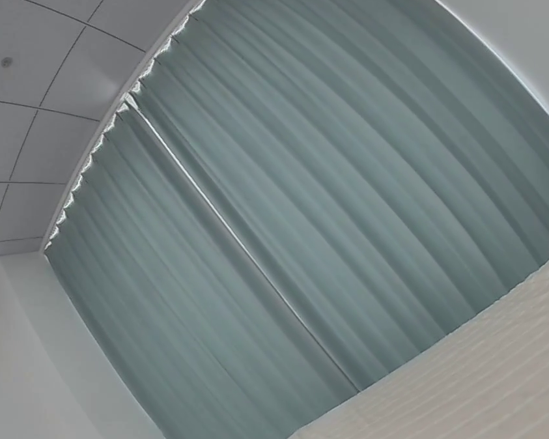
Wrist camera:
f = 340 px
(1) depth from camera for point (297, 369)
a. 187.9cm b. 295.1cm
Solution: a.
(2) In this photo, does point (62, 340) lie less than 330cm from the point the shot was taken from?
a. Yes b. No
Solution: a.
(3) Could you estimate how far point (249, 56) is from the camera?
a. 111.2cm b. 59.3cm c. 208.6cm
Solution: c.
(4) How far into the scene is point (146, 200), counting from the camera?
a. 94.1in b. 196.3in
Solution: a.
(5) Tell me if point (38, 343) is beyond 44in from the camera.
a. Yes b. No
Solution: a.
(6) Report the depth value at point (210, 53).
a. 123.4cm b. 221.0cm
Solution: b.
